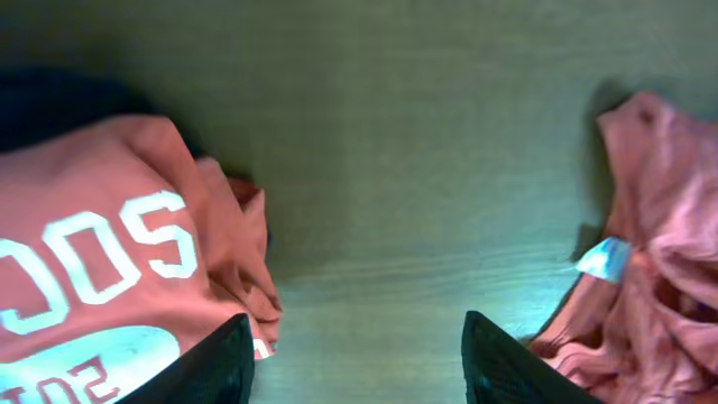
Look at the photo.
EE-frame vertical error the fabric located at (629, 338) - down: 157 millimetres
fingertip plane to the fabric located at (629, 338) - 145 millimetres
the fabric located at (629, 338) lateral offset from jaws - right: 220 millimetres
